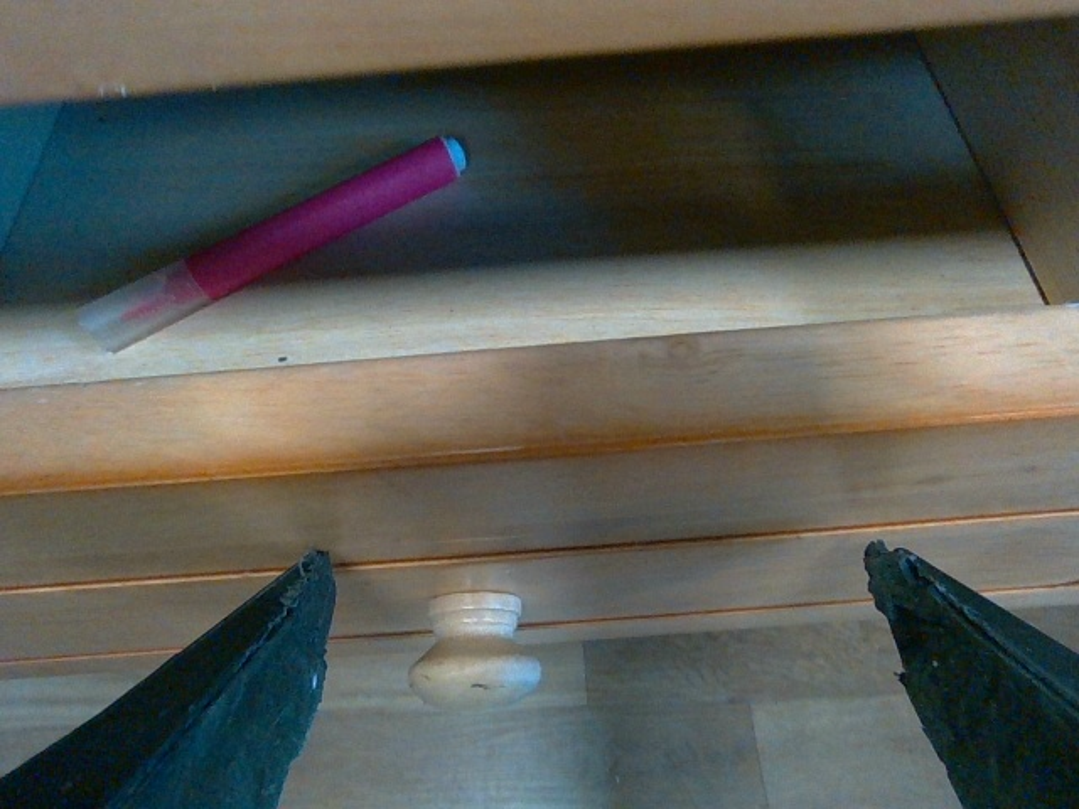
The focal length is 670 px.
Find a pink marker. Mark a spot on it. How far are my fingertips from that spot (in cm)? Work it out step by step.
Where the fingertips would meet: at (593, 563), depth ≈ 10.0 cm
Pink marker: at (279, 241), depth ≈ 20.4 cm
Forward = object depth - fingertip depth = 20.4 - 10.0 = 10.4 cm
Right of the fingertips ≈ -8.8 cm
Down from the fingertips ≈ -7.5 cm
Distance = sqrt(forward^2 + right^2 + down^2) = sqrt(10.4^2 + (-8.8)^2 + (-7.5)^2) = 15.6 cm
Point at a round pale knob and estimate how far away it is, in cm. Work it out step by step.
Position in the image: (476, 648)
Opposite edges: (475, 590), (475, 707)
Size in pixels = 707 - 590 = 117 px
True size ≈ 1.9 cm
Distance from the camera = focal length * true size / size in pixels = 670 * 1.9 / 117 = 10.9 cm
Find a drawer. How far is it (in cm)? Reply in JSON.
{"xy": [540, 407], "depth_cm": 7.5}
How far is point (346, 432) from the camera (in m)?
0.078
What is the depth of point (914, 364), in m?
0.077
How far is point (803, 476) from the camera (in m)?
0.088
